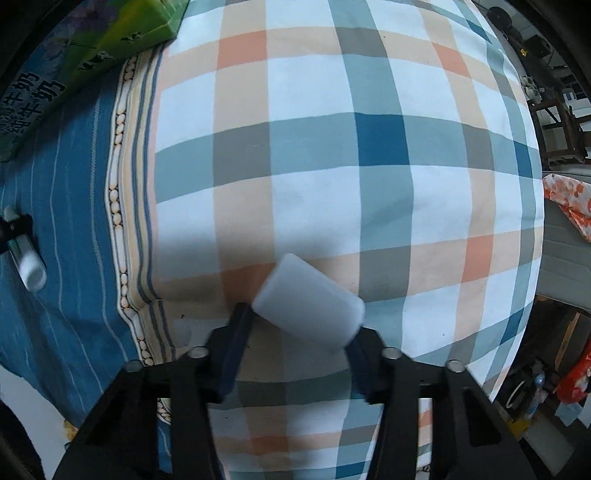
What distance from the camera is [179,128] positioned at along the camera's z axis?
91 mm

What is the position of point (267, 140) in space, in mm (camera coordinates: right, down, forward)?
(-12, -49, 93)

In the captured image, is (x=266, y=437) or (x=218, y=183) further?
(x=266, y=437)

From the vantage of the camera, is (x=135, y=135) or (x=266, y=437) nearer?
(x=135, y=135)

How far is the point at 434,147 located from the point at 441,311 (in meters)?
0.091

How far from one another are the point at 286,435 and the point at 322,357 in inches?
3.07

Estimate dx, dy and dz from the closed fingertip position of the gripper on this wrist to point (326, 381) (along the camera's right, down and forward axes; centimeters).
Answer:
(1.8, 3.9, -1.5)

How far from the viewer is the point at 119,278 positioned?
10.3 centimetres

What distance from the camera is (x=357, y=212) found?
9.9 cm

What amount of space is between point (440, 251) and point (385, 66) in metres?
0.104

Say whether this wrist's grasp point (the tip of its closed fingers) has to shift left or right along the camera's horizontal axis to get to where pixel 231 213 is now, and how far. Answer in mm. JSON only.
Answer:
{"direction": "left", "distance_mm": 29}

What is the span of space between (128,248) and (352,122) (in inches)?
5.16

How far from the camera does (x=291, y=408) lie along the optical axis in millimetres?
118

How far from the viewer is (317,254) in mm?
102

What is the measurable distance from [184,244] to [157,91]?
0.091 meters

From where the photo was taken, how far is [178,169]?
0.095 m

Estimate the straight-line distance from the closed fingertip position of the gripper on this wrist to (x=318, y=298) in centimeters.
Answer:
4.5

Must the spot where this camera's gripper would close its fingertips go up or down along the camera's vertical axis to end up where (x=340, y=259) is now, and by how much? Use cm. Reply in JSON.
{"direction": "up", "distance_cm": 3.3}

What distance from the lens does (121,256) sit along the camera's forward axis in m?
0.101

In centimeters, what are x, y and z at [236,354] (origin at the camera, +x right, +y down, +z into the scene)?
(-2.2, 4.0, 8.1)

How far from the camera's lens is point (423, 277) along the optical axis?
105mm

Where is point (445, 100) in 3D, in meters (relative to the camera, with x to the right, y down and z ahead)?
(0.087, -0.086, 0.087)

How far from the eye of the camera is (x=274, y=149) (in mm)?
94

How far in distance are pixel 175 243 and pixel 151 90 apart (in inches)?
3.63
